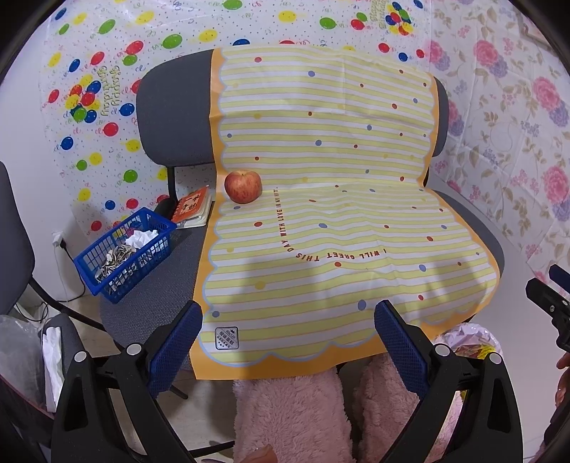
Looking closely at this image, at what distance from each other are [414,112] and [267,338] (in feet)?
1.97

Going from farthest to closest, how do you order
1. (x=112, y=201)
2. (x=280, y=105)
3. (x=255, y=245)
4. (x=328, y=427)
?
(x=112, y=201) → (x=280, y=105) → (x=255, y=245) → (x=328, y=427)

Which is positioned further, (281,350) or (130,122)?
(130,122)

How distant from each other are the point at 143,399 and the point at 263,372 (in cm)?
21.9

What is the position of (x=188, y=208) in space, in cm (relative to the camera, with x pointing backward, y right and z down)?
(-41.1, -19.8, -7.0)

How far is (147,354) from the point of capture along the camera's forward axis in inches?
2.47

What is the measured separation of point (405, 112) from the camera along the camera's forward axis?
424 mm

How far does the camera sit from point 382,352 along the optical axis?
0.25m

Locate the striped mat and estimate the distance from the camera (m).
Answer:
(331, 227), 0.377 m

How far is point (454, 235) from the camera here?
14.80 inches

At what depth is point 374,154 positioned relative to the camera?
0.49 metres

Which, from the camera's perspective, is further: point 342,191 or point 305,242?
point 342,191

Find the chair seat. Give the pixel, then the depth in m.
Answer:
(153,306), 0.264 m

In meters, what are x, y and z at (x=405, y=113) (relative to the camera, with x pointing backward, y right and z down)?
(-0.425, 0.301, -0.328)

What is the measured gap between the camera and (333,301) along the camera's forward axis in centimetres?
26.9

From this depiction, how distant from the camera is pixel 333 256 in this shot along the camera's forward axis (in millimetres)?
316

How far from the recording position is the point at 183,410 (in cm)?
62.3

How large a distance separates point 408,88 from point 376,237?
42.4cm

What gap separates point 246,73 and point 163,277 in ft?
1.39
